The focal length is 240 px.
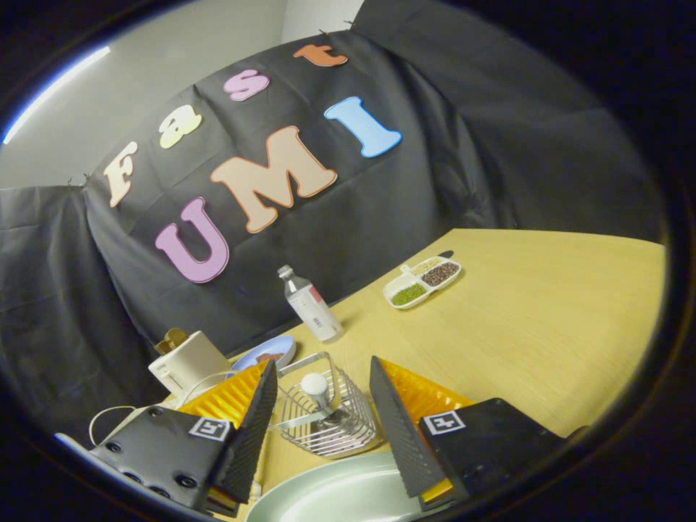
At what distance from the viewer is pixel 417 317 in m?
0.368

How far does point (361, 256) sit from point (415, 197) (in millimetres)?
282

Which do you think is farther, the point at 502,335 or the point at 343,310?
the point at 343,310

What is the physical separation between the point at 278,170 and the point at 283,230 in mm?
240

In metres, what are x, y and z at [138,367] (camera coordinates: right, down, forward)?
(-0.812, 0.476, 0.557)

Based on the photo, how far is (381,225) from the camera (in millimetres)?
745

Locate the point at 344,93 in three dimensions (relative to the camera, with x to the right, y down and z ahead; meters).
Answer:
(0.011, -0.729, 0.680)

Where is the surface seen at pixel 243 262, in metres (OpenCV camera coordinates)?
(-0.357, 0.002, 0.765)

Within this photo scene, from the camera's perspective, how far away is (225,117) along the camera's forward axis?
0.675 m

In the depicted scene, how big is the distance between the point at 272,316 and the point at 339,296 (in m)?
0.258

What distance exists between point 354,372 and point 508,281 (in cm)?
28.1

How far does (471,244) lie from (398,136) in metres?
0.486

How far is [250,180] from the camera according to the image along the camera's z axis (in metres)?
0.720

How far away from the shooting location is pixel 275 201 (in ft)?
2.420

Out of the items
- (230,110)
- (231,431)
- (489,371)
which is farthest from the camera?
(230,110)

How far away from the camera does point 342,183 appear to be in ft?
2.407

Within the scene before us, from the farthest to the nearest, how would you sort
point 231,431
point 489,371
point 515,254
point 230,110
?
point 230,110 → point 515,254 → point 489,371 → point 231,431

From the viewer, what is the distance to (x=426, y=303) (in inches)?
15.45

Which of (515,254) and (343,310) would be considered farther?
(343,310)

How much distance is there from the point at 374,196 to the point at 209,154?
25.13 inches

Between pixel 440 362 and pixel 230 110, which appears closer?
pixel 440 362

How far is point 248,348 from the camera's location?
805 mm

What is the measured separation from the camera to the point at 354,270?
0.786 metres
